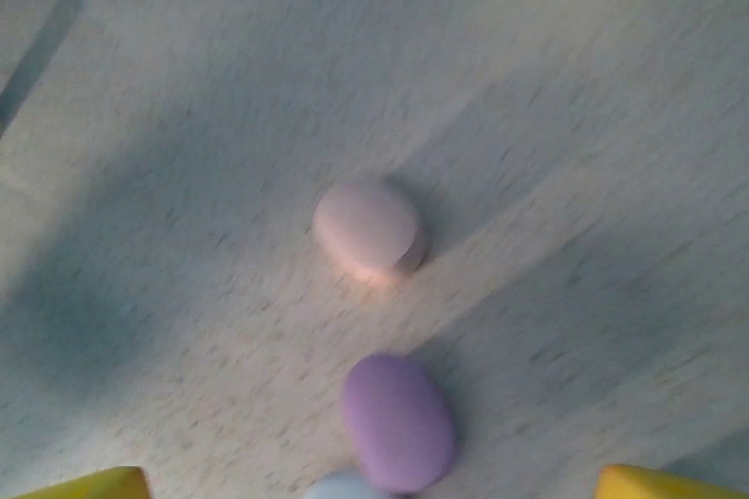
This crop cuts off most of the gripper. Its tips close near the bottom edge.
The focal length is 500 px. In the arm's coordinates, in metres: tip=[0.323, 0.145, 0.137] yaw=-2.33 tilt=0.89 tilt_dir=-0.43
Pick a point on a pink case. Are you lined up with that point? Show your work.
Pink case: pixel (365, 228)
Going straight down, the gripper lands at: (486, 495)
Gap right in the image ≈ -0.041 m
Gap up in the image ≈ 0.118 m
Image right, in the arm's axes = (cos(yaw), sin(yaw)) = (cos(-2.33), sin(-2.33)) = (-0.688, -0.725)
Image up, in the arm's axes = (-sin(yaw), cos(yaw)) = (0.725, -0.688)
Move = gap right × image right + gap up × image up = -0.041 × (-0.688, -0.725) + 0.118 × (0.725, -0.688) = (0.114, -0.051) m
Target = tip + move = (0.323, 0.145) + (0.114, -0.051) = (0.437, 0.094) m
Distance to move = √(0.114² + (-0.051)²) = 0.125 m
Lined up (within 0.02 m)? 0.125 ≥ 0.02, so no
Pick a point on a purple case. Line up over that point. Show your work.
Purple case: pixel (397, 419)
Going straight down, the gripper lands at: (486, 495)
Gap right in the image ≈ -0.029 m
Gap up in the image ≈ 0.029 m
Image right, in the arm's axes = (cos(yaw), sin(yaw)) = (cos(-2.33), sin(-2.33)) = (-0.688, -0.725)
Image up, in the arm's axes = (-sin(yaw), cos(yaw)) = (0.725, -0.688)
Move = gap right × image right + gap up × image up = -0.029 × (-0.688, -0.725) + 0.029 × (0.725, -0.688) = (0.041, 0.001) m
Target = tip + move = (0.323, 0.145) + (0.041, 0.001) = (0.364, 0.146) m
Distance to move = √(0.041² + 0.001²) = 0.041 m
Lined up already (within 0.02 m)? 0.041 ≥ 0.02, so no
